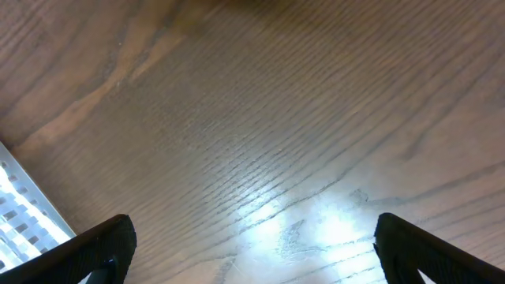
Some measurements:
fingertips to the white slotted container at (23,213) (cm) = 24
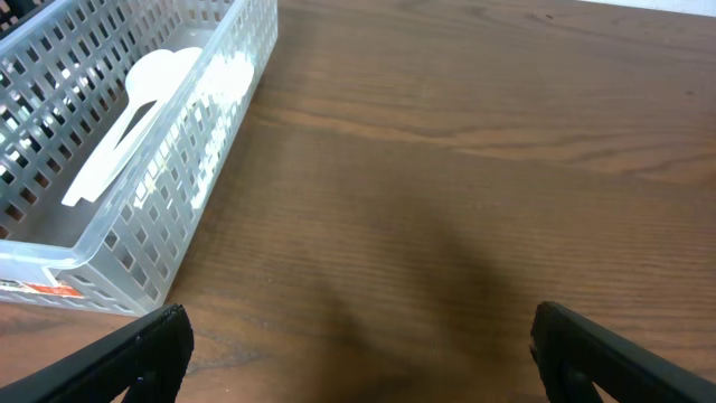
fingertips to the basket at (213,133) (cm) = 18
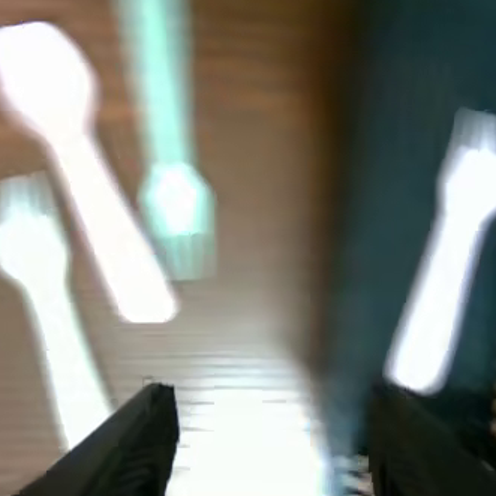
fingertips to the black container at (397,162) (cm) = 20
